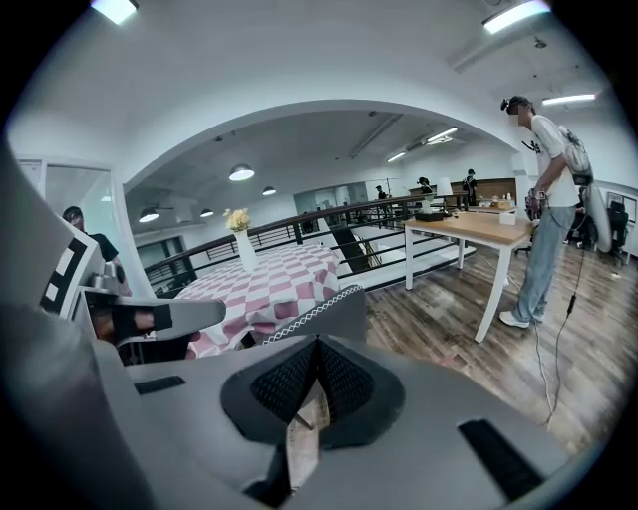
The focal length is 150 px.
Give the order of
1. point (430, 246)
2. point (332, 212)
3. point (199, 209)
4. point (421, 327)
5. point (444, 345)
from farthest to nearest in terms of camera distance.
point (199, 209)
point (430, 246)
point (332, 212)
point (421, 327)
point (444, 345)

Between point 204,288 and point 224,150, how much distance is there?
14.548 ft

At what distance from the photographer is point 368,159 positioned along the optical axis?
17.322 ft

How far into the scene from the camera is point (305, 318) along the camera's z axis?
0.23 metres

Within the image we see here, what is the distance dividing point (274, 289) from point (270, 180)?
5.76 metres

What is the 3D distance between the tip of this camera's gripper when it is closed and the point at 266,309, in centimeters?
40.4

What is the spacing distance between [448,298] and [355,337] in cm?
144.9

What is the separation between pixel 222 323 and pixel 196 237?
6402mm

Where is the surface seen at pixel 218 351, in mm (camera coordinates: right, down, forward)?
(-353, 325, 419)

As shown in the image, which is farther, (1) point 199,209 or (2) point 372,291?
(1) point 199,209

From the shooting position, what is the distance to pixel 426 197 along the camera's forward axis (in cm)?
116.4

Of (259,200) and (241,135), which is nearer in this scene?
(241,135)

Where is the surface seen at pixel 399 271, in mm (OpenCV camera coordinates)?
(1015, 165, 1785)

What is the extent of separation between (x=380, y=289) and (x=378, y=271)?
0.30 m

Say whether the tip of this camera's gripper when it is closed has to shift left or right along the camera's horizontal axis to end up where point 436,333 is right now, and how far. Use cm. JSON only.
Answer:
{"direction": "right", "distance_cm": 89.4}

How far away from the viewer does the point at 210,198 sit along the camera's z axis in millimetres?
4824

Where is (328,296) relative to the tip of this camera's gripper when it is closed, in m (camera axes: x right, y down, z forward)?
(0.047, 0.119, 0.563)

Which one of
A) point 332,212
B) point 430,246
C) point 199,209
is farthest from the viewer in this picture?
point 199,209

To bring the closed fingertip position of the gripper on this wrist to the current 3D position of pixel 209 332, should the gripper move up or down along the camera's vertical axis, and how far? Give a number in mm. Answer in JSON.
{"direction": "down", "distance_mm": 193}

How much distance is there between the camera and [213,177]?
168.65 inches

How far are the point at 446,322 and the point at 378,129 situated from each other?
5.33 metres

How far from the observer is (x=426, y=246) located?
2.14m

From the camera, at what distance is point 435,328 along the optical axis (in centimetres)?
95.3

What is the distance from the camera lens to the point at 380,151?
5.17 meters

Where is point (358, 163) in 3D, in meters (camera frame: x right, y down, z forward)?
(1.541, -3.777, 5.315)

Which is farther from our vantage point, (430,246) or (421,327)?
(430,246)

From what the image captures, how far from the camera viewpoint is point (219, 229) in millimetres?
5221
